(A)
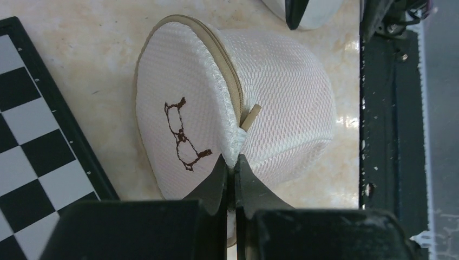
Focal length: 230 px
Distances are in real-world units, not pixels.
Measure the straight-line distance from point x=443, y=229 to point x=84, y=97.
~53.4 centimeters

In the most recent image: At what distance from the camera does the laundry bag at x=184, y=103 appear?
~14.4 centimeters

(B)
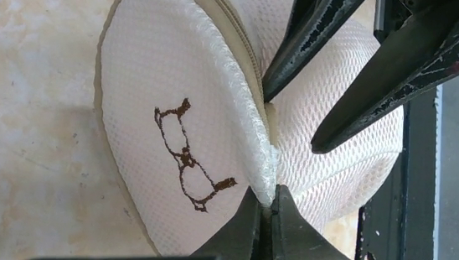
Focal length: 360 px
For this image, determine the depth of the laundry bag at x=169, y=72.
~15.1 centimeters

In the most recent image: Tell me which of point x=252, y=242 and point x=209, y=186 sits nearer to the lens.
point x=252, y=242

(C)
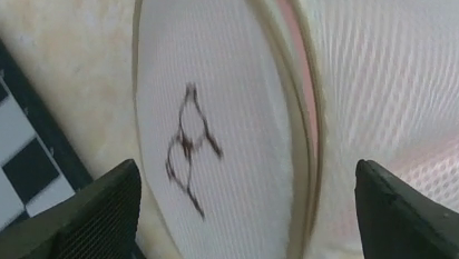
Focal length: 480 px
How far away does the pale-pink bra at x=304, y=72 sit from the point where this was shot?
~15.6 centimeters

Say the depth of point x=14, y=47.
~37.2 centimeters

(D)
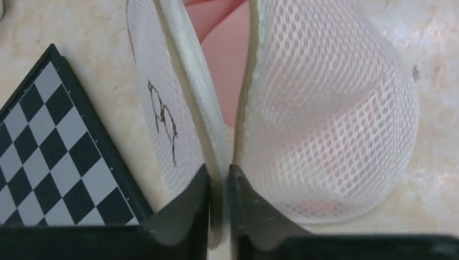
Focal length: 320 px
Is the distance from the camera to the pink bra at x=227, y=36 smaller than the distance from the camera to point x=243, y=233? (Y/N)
N

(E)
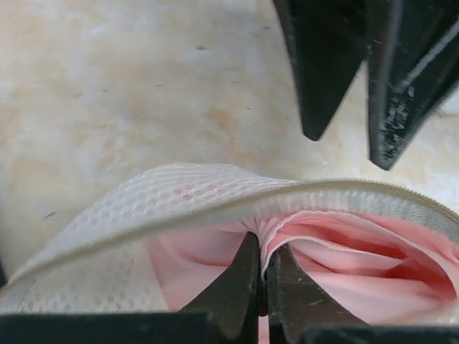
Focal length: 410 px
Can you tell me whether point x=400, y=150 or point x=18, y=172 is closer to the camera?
point x=400, y=150

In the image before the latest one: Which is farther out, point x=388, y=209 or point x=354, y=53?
point x=388, y=209

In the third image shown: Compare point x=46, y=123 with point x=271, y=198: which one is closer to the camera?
point x=271, y=198

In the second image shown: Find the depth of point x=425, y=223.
~40.2 centimeters

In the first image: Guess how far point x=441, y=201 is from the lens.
~36.4 centimeters

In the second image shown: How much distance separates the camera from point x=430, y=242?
~40.1 centimeters

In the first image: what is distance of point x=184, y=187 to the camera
~17.2 centimeters

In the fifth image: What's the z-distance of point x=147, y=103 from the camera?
~29.1 centimeters

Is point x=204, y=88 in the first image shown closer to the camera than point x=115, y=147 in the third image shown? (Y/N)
Y

